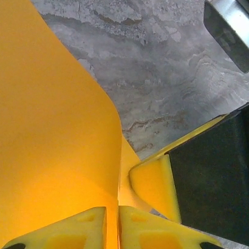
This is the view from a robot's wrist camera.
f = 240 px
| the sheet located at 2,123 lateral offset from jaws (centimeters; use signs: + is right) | -5.4 |
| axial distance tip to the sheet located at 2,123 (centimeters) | 3.7 |
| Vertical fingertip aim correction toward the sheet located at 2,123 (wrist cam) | up |
